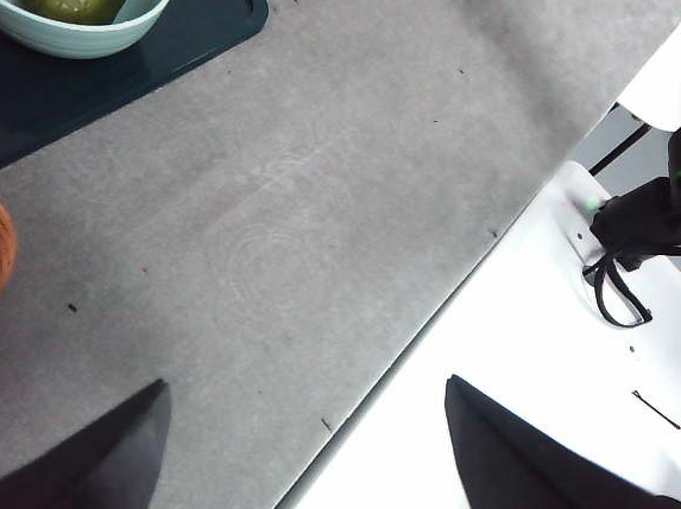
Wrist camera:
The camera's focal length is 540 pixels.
Q: gap between jaw tips and the bowl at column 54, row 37? Report lengths in cm.
A: 26.9 cm
Q: L/R offset to the avocado from the tips? Report lengths in cm.
A: left by 13.7 cm
Q: What is the remaining forward travel for the fingers to reach the avocado? Report lengths in cm.
A: 23.9 cm
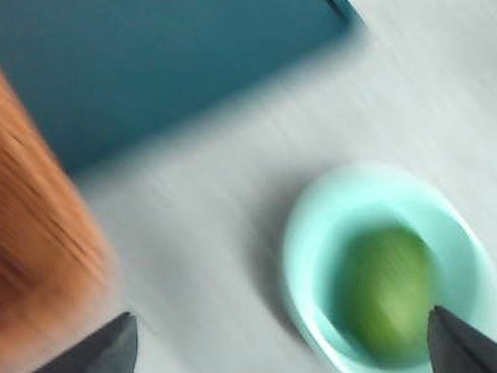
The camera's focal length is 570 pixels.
Q: gap between jaw tips and the pale teal bowl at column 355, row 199? Report lengths in cm.
A: 23.6 cm
